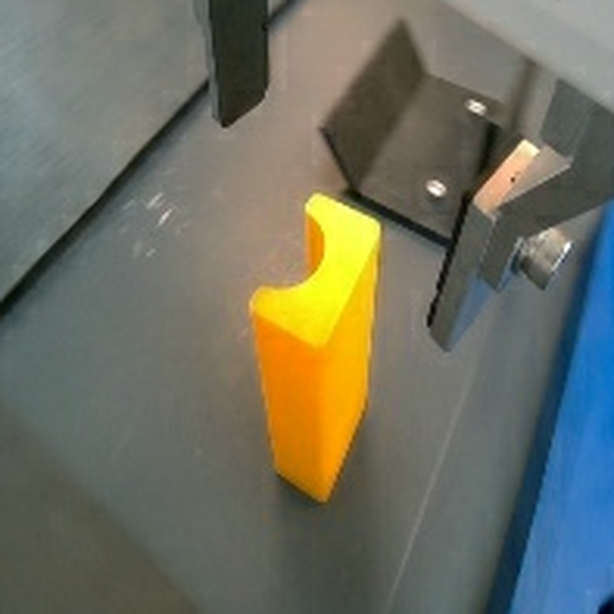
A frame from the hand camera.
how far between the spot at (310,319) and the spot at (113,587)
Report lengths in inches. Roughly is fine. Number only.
5

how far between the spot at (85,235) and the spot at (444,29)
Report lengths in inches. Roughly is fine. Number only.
13

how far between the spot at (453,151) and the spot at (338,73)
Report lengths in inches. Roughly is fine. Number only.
5

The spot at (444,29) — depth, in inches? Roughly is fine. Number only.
17

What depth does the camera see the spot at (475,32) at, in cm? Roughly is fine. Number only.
42

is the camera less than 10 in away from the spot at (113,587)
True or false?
true

